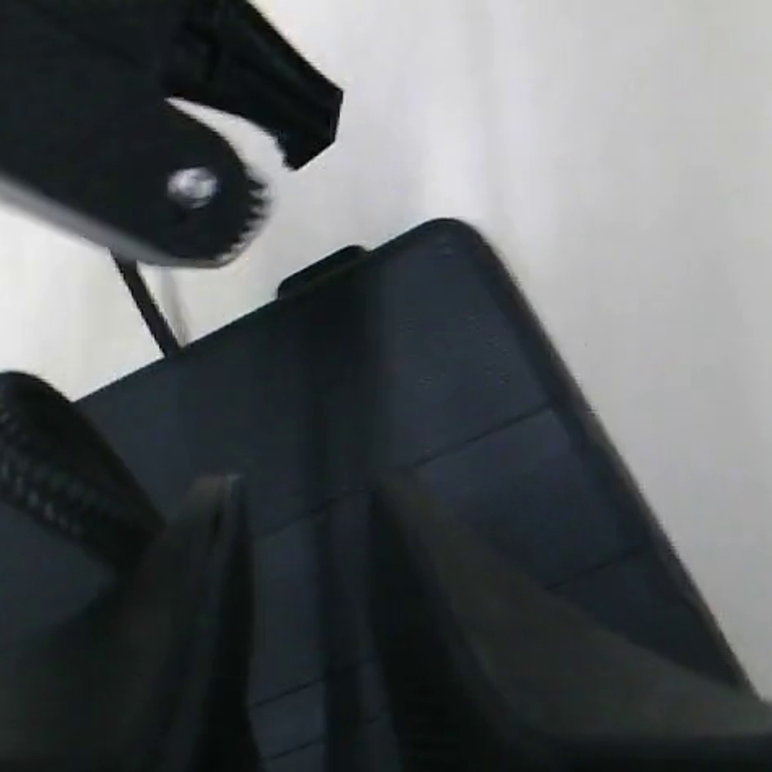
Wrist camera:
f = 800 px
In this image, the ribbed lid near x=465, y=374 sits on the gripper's right.
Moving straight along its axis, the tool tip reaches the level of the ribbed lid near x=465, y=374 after 98 mm.
